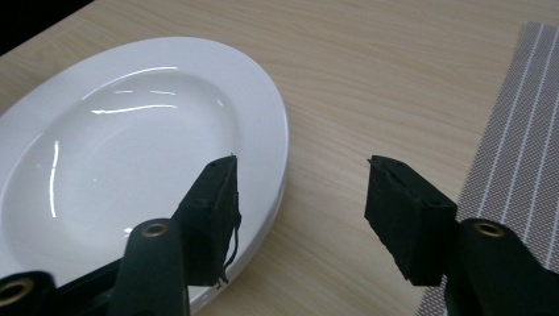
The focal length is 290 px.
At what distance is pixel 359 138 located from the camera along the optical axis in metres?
0.223

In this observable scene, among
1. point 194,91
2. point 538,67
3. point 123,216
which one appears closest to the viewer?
point 123,216

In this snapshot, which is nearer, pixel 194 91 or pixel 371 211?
pixel 371 211

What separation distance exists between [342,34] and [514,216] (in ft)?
0.721

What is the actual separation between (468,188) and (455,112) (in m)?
0.069

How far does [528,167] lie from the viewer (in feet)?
0.635

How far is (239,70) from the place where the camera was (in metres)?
0.217

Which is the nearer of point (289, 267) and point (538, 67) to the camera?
point (289, 267)

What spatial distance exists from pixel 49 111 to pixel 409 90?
28.6cm

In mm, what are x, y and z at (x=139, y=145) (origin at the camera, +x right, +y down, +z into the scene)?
(-109, -9, 222)

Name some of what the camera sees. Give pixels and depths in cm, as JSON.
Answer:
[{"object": "placemat", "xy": [520, 152], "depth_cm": 20.1}, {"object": "plate", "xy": [132, 144], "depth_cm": 22.2}]

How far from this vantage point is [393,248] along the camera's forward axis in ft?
0.265

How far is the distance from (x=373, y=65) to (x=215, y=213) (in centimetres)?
24.3

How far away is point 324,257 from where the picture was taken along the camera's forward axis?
0.178 m

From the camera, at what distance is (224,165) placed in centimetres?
9.2

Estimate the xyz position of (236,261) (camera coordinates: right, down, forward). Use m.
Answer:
(-0.021, 0.051, 0.142)

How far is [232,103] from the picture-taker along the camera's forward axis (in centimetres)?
20.8

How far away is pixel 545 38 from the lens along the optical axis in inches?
10.25
